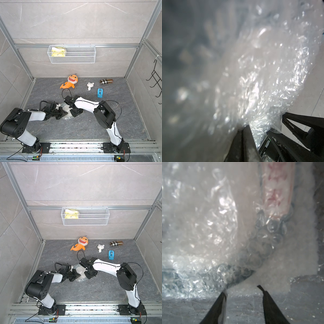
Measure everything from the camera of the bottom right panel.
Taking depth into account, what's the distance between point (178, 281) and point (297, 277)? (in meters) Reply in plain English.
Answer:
A straight line from point (178, 281) to point (297, 277) would be 0.136 meters long.
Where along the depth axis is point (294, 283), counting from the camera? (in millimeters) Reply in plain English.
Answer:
The z-distance from the camera to point (294, 283) is 122 millimeters.
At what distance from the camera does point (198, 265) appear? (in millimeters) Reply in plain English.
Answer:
From the lens, point (198, 265) is about 82 millimeters away.
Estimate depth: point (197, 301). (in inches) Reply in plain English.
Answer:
The distance between the lens and point (197, 301) is 5.0 inches.
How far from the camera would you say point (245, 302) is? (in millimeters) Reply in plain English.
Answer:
Point (245, 302) lies at roughly 132 millimeters from the camera.
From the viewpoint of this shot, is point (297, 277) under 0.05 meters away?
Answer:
No
